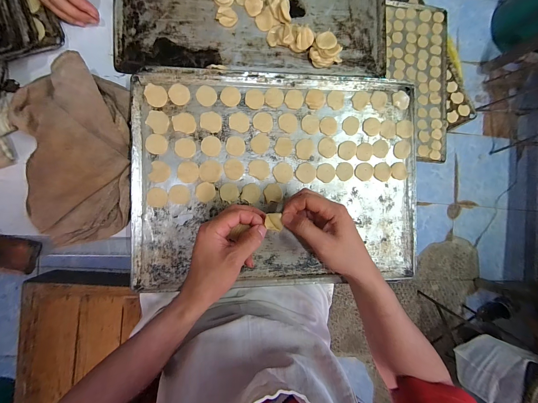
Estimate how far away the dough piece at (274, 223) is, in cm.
31.9
